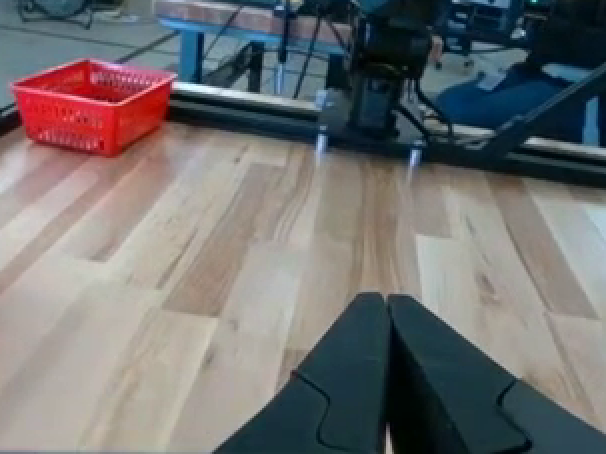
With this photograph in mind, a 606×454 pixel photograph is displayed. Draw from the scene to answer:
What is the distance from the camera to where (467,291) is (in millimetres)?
475

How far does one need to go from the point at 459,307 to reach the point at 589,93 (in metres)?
0.377

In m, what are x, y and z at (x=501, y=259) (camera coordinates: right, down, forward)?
(0.165, 0.026, 0.530)

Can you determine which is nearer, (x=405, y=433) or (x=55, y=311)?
(x=405, y=433)

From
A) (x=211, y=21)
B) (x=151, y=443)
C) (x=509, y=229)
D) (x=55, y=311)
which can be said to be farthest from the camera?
(x=211, y=21)

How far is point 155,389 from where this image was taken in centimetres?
34.6

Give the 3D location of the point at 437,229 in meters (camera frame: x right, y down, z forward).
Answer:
(0.119, 0.002, 0.570)

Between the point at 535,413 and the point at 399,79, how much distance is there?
674mm

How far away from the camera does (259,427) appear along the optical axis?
0.064 m

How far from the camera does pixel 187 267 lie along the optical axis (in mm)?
464

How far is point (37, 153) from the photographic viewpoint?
62.1cm

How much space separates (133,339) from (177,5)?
1.324 meters

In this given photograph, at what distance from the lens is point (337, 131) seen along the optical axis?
0.730 m

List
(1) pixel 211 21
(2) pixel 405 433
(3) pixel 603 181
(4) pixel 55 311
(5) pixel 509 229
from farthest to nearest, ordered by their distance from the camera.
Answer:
1. (1) pixel 211 21
2. (3) pixel 603 181
3. (5) pixel 509 229
4. (4) pixel 55 311
5. (2) pixel 405 433

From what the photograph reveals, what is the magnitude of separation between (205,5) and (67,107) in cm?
103.6

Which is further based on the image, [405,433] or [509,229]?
[509,229]

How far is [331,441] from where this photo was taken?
6.1cm

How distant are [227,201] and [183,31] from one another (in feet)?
3.816

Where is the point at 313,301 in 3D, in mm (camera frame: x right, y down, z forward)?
(7, 50, 440)

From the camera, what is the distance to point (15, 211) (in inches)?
20.09

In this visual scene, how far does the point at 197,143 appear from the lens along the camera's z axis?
69.9 centimetres

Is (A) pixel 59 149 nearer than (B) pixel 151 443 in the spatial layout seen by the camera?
No

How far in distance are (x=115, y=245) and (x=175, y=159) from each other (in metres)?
0.188
